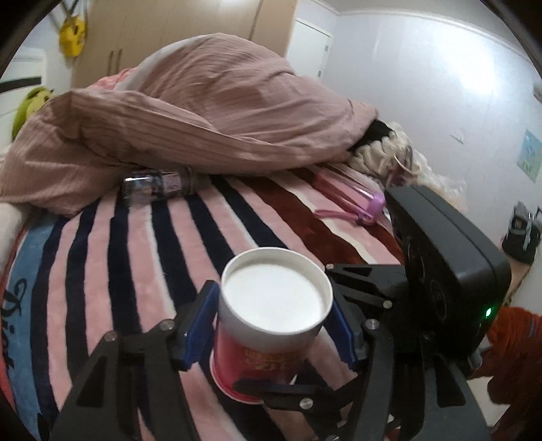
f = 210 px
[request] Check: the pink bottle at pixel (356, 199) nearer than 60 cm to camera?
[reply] Yes.
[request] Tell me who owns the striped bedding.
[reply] Can't tell from the photo.
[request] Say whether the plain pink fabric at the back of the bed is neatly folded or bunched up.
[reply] Bunched up.
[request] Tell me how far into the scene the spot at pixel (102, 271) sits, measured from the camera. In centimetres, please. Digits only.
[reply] 19
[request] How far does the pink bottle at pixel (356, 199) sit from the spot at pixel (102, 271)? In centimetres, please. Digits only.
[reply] 51
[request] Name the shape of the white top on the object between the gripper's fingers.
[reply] Round.
